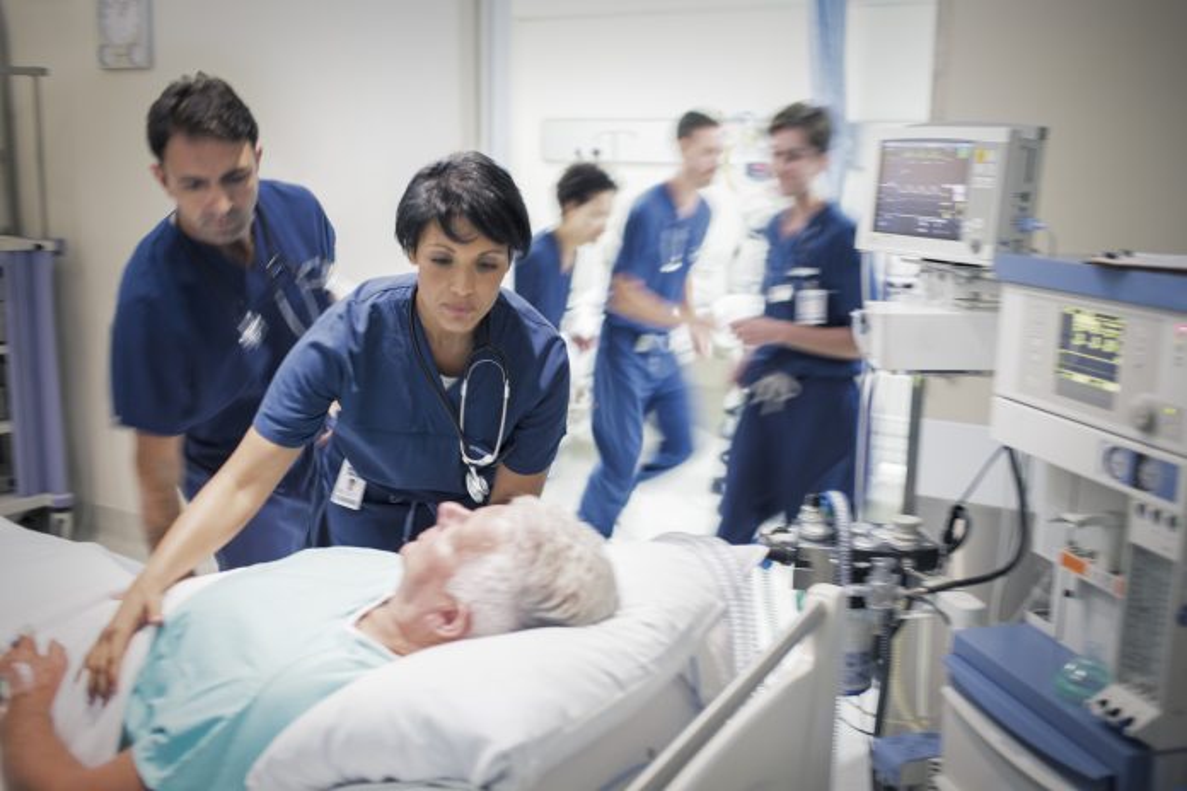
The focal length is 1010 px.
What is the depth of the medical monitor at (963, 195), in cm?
192.2
